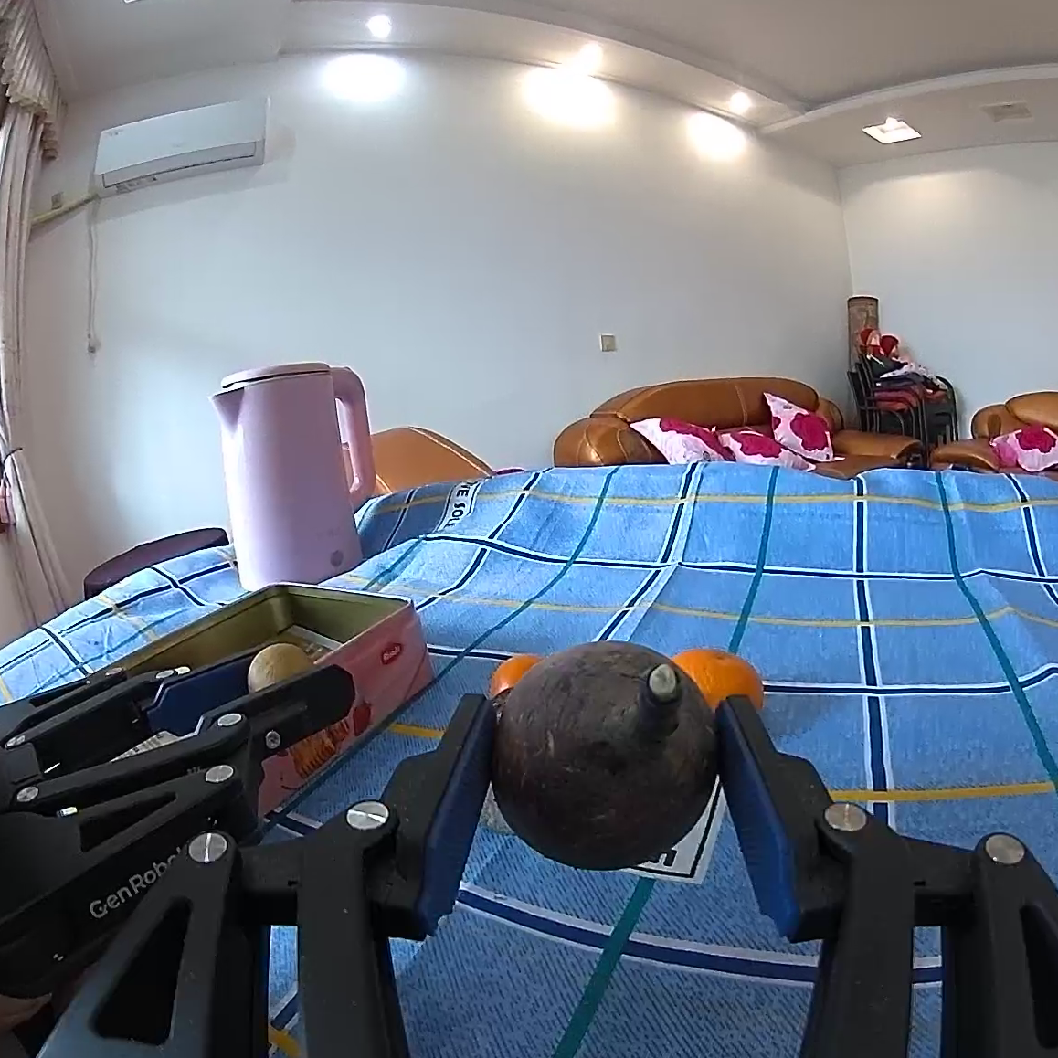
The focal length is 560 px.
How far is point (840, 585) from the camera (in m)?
0.375
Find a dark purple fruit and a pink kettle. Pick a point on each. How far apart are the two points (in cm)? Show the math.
Dark purple fruit: at (607, 734), depth ≈ 9.7 cm
Pink kettle: at (287, 420), depth ≈ 44.9 cm
Offset in the image plane ≈ 33.2 cm
Depth offset = 44.9 - 9.7 = 35.2 cm
Distance = √(offset in the image plane² + depth offset²) = √(33.2² + 35.2²) = 48.4 cm
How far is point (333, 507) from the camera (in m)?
0.505
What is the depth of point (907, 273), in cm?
345.9
